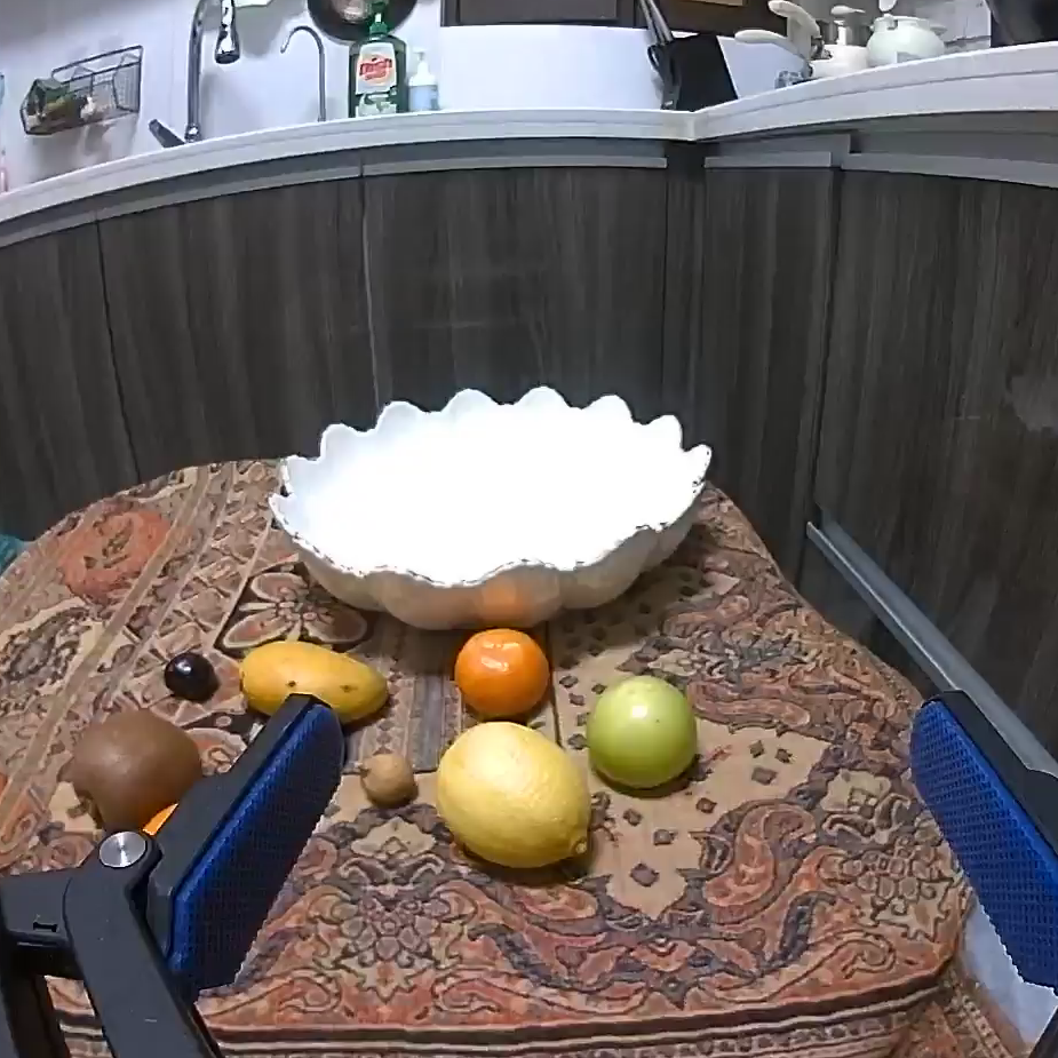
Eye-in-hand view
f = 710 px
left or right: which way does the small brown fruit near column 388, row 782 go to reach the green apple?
Right.
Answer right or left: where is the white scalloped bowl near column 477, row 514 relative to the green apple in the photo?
Left.
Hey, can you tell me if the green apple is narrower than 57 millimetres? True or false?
True.
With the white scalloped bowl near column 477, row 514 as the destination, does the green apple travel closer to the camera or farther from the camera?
Farther.
